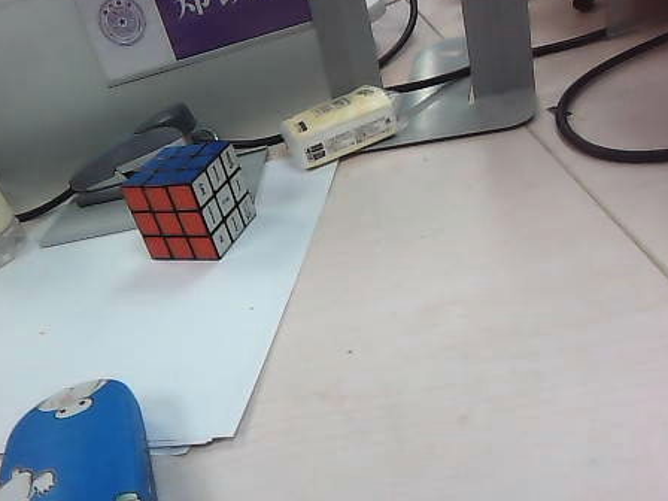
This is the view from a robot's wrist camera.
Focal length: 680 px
> Estimate the cube near (188,199)'s real width, not how big it looks in the image. In millimeters, please. Return JSON.
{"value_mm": 78}
> I'd like the distance from the camera to the blue case near (76,482). In millimeters, please. Return JSON.
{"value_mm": 258}
